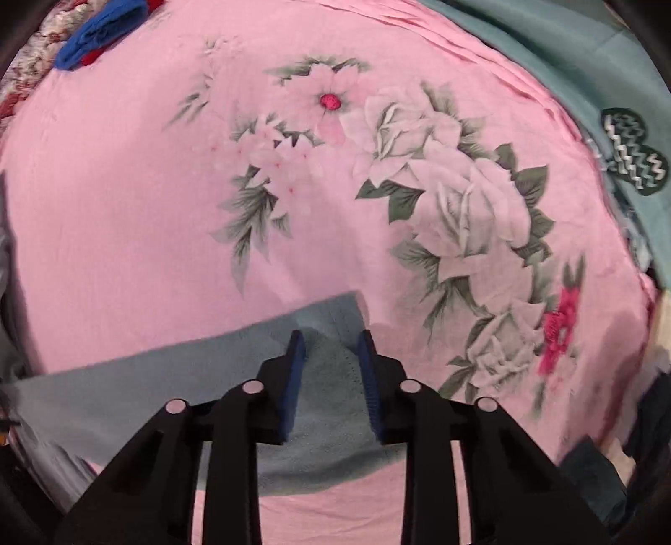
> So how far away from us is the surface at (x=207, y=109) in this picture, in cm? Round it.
14 cm
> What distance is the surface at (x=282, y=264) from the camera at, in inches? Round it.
5 in
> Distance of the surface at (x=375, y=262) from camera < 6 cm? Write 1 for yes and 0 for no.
0
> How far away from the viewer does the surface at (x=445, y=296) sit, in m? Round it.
0.14 m
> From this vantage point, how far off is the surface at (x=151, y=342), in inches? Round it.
5 in
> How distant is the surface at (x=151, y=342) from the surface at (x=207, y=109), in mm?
163 mm
